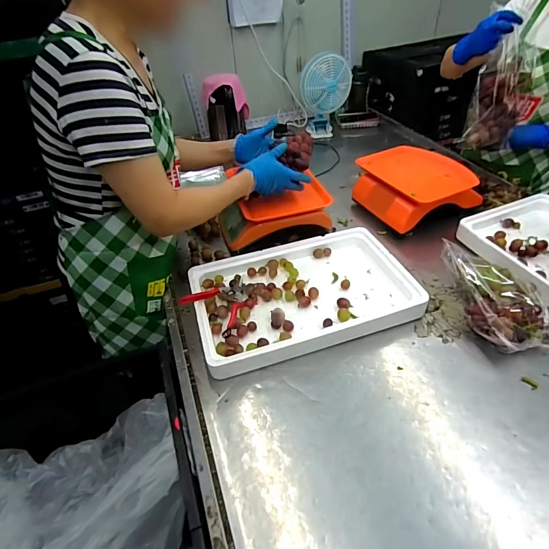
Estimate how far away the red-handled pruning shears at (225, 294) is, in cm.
79.5
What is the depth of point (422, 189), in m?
1.044
